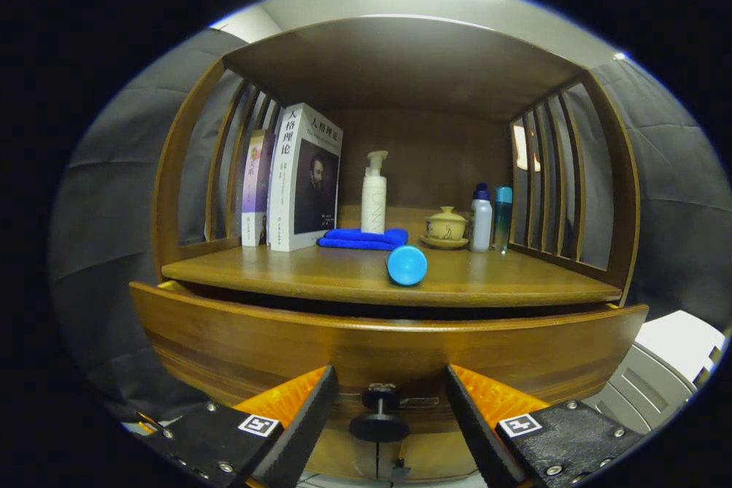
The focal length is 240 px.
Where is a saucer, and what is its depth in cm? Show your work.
Position in the image: (445, 244)
Opposite edges: (423, 241), (467, 244)
Size in the image = √((467 − 423)² + (244 − 241)²) = 44 px
Real size ≈ 8.0 cm
Depth = focal length × real size / size in the image = 240 × 8.0 / 44 = 43.6 cm
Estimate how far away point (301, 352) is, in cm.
13.8
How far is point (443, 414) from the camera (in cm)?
15.0
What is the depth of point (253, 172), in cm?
32.2
